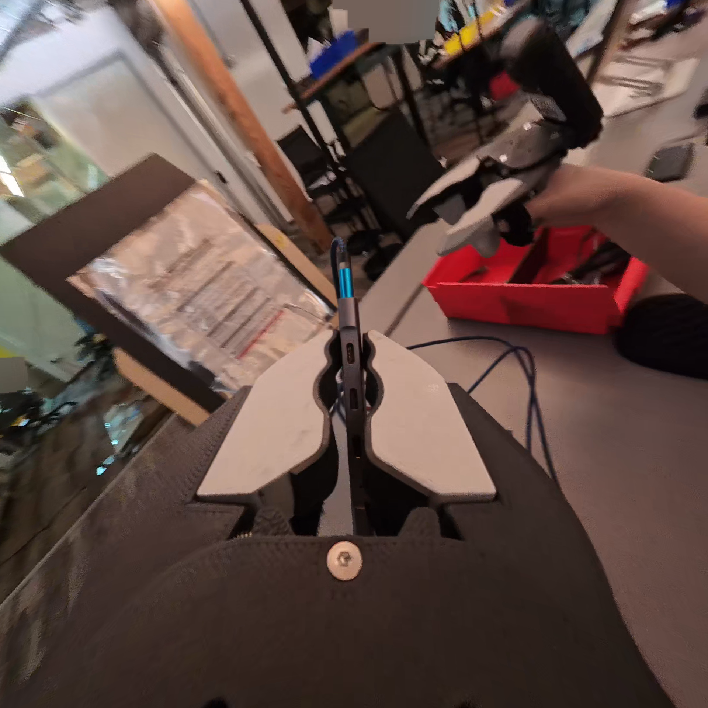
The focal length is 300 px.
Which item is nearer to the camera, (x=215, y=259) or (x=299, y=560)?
(x=299, y=560)

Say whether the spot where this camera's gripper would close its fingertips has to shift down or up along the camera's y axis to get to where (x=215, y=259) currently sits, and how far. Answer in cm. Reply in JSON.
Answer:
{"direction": "up", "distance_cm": 14.5}

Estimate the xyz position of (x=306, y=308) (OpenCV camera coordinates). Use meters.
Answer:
(-0.087, -0.085, 0.552)

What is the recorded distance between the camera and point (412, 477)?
0.07 m

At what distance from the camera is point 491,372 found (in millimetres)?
487

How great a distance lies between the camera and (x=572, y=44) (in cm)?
140.7

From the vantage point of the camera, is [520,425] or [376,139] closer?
[520,425]

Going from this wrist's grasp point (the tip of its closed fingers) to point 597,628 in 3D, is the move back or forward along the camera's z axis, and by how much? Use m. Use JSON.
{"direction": "back", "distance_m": 0.098}

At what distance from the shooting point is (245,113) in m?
2.53

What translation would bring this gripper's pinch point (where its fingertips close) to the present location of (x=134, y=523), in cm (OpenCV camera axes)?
(-4.3, 4.3, -8.5)

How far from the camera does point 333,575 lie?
0.162 ft

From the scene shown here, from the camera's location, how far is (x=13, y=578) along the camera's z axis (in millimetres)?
2222

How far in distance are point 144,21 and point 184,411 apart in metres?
4.60

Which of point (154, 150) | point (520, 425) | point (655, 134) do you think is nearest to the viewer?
point (520, 425)

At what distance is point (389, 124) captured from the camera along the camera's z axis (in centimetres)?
110.3

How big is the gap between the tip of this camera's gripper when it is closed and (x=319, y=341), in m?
0.03

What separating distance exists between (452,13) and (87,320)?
471.2cm

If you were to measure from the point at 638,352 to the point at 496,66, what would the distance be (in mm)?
4828

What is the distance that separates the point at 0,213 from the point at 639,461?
6.73 meters

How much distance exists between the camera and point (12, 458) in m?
3.76

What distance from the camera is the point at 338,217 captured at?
254.9cm

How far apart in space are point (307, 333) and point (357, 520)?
0.45 metres

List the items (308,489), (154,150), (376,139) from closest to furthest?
(308,489) < (376,139) < (154,150)

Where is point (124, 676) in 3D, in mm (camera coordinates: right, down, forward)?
(-30, 42, 39)

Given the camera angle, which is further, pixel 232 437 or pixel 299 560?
pixel 232 437

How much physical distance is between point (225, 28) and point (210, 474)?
19.850 feet

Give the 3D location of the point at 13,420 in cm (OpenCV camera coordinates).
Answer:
(-456.5, 89.6, 397.8)
